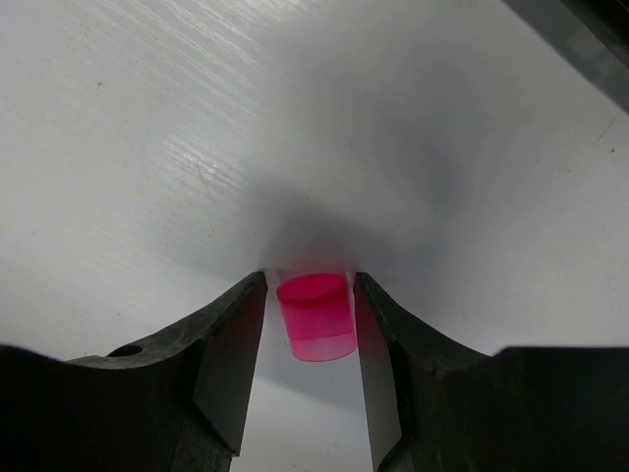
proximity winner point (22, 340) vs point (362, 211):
Point (362, 211)
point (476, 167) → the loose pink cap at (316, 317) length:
7.6 cm
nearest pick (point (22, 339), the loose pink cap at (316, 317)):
The loose pink cap at (316, 317)
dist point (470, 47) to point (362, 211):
6.0 cm
